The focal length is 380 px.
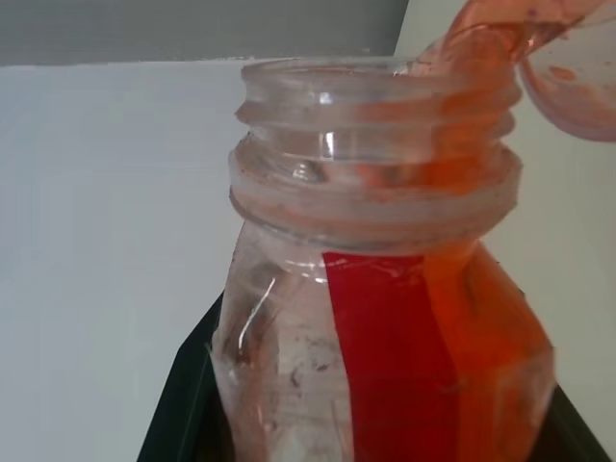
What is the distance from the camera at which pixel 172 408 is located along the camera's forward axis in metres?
0.060

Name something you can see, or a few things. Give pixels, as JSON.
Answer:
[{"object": "red label strip", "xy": [385, 366]}]

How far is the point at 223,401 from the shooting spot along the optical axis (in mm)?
63

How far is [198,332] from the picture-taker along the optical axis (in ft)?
0.245
